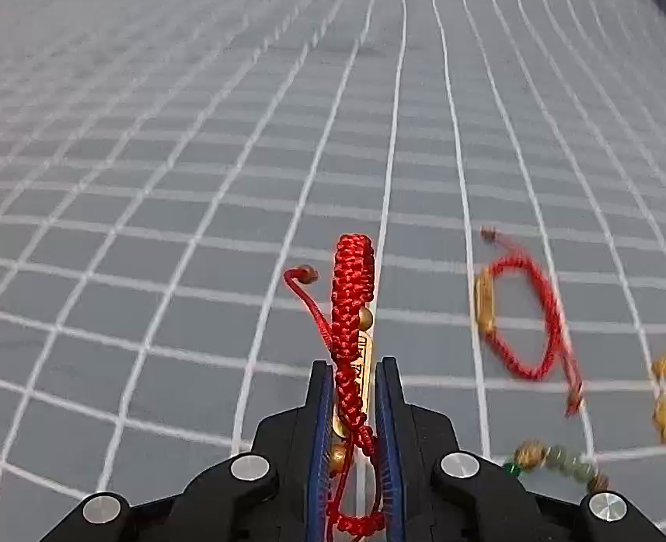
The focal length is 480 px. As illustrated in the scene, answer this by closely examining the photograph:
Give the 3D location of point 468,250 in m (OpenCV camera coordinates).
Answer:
(0.076, -0.012, 0.262)

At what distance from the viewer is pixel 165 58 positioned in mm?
459

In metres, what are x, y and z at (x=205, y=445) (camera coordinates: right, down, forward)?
(-0.050, 0.068, 0.175)

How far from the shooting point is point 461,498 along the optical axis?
6.8 centimetres

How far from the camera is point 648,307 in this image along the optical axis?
0.23 m

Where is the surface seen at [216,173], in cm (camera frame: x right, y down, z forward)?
(-7.7, -6.3, 30.3)

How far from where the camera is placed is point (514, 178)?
1.049 ft

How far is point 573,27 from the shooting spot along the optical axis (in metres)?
0.62

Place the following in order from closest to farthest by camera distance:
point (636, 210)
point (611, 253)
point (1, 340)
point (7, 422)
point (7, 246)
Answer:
point (7, 422), point (1, 340), point (7, 246), point (611, 253), point (636, 210)

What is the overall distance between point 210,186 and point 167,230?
1.89 inches

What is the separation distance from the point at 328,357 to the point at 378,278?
55mm

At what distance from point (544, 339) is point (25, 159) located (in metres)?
0.38

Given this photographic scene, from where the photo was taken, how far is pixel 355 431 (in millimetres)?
113

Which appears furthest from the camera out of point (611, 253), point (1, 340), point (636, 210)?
point (636, 210)

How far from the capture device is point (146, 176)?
0.982ft

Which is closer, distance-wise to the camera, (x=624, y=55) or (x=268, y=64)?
(x=268, y=64)

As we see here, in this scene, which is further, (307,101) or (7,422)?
(307,101)

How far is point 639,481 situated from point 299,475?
0.17 m

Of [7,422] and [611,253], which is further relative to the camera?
[611,253]

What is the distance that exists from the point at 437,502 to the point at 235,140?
312 millimetres

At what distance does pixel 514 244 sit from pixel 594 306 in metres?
0.06

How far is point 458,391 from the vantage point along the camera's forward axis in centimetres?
19.7

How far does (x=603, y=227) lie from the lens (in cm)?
28.6
